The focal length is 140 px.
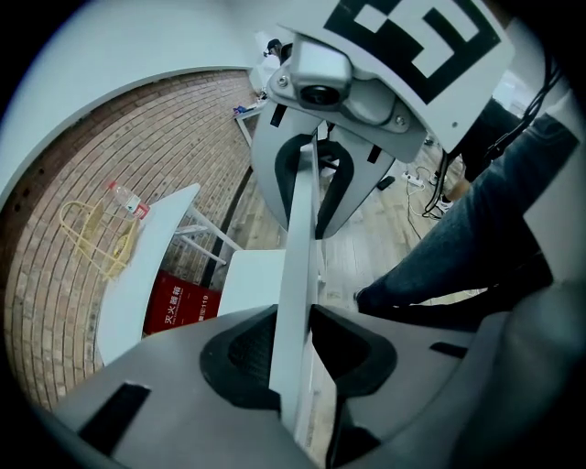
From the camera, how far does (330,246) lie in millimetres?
985

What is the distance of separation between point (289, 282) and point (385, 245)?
1023 mm

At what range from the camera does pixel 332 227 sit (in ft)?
0.42

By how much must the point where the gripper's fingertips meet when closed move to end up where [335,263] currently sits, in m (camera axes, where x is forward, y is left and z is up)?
(0.804, -0.261, -0.123)

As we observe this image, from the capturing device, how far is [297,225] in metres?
0.10

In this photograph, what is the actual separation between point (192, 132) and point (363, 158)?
1.49m

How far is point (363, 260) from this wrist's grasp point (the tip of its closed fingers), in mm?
891

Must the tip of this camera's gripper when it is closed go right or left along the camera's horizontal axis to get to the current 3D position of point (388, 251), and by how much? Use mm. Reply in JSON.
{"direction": "right", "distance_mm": 635}

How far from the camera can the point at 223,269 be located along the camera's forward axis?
1.09 meters

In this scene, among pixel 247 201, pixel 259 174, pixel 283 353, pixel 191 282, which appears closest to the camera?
pixel 283 353

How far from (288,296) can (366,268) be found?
907mm

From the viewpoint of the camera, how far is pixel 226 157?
1.33m

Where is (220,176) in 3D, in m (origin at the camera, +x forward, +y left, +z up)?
(1.259, 0.776, 0.628)

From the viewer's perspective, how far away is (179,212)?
1.183ft

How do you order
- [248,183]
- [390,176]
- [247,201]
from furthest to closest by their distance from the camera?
1. [248,183]
2. [247,201]
3. [390,176]

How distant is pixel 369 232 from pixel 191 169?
4.926ft

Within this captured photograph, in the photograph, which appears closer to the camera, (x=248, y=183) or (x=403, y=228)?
(x=403, y=228)

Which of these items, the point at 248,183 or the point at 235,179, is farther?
the point at 248,183

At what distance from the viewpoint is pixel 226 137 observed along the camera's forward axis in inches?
51.09

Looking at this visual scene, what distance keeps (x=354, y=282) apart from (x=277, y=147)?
2.938ft

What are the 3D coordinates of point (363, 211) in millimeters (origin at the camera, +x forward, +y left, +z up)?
(1075, -556, 217)

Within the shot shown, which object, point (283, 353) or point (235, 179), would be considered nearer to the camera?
point (283, 353)

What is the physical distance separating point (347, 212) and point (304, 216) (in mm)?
39

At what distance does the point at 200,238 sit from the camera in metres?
1.03

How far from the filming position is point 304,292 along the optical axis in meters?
0.08

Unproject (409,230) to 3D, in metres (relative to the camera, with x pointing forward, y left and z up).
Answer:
(0.890, -0.870, 0.053)

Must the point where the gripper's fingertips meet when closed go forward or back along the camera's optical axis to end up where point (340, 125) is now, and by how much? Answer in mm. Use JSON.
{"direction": "back", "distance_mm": 42}
